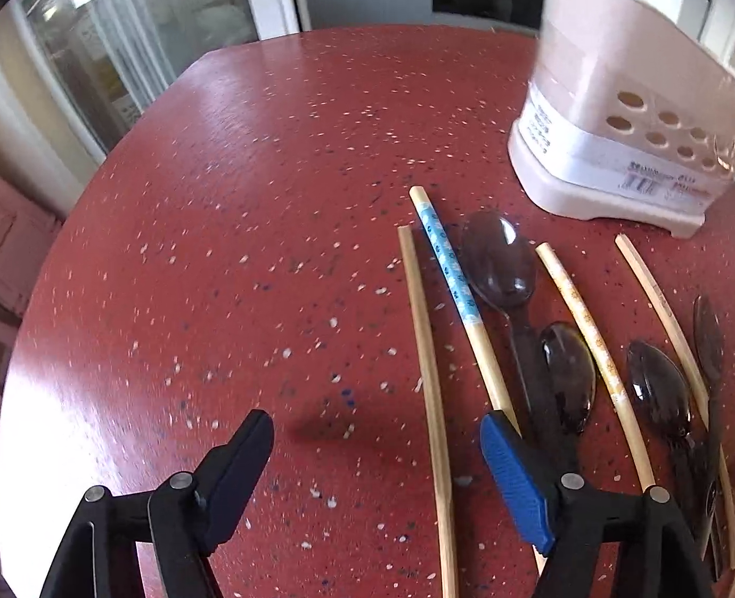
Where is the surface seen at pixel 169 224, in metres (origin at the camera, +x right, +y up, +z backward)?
(-0.115, 0.045, -0.163)

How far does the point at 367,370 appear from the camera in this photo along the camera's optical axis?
0.115 metres

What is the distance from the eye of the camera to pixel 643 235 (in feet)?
0.432

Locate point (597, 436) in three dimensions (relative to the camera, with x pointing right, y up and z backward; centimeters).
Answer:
(8.7, -5.0, -9.3)

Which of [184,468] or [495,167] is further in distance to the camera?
[495,167]

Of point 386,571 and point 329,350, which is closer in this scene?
point 386,571

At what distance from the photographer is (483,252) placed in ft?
0.412

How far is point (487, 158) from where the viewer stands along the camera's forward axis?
0.528ft

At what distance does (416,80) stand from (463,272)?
18.0cm

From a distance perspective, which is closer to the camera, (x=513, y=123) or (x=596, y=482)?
(x=596, y=482)

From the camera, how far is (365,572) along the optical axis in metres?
0.082

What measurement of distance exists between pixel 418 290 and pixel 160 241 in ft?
0.471

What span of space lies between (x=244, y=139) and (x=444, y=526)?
23.7 centimetres

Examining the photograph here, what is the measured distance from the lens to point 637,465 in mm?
83

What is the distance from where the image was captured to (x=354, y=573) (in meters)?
0.082

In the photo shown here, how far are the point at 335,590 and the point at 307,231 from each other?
0.483 ft

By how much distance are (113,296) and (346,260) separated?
0.448 ft

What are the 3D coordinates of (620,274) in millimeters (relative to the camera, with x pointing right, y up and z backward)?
(120, 15, -123)

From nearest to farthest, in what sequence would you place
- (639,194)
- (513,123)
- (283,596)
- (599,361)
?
(283,596) → (599,361) → (639,194) → (513,123)

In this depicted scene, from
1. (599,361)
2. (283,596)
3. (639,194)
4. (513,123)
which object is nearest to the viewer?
(283,596)

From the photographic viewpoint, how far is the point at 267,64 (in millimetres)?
264

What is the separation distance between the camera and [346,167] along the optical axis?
6.49 inches

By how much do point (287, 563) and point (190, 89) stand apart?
409 millimetres
